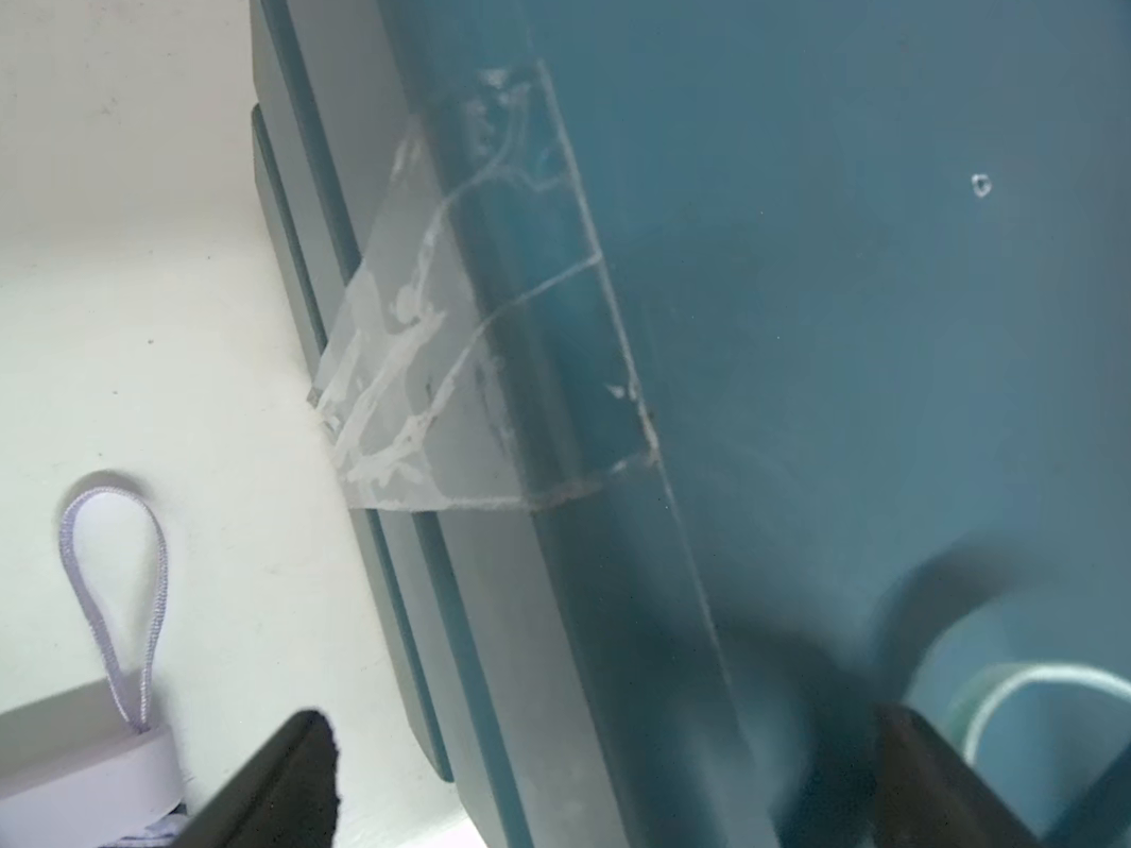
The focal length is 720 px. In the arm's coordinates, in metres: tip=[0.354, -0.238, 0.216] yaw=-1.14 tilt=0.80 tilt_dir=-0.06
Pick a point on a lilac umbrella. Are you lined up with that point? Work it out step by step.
Lilac umbrella: pixel (82, 808)
Spot straight below the gripper: (616, 746)
Offset right in the image: about -0.085 m
Offset up in the image: about -0.051 m
Image right, in the arm's axes = (cos(yaw), sin(yaw)) = (cos(-1.14), sin(-1.14)) = (0.418, -0.909)
Image up, in the arm's axes = (-sin(yaw), cos(yaw)) = (0.909, 0.418)
Move = offset right * image right + offset up * image up = -0.085 * (0.418, -0.909) + (-0.051) * (0.909, 0.418) = (-0.082, 0.056) m
New position = tip + move = (0.354, -0.238) + (-0.082, 0.056) = (0.272, -0.182) m
Distance to move = sqrt((-0.082)^2 + 0.056^2) = 0.099 m
Lined up (within 0.02 m)? 0.099 >= 0.02, so no
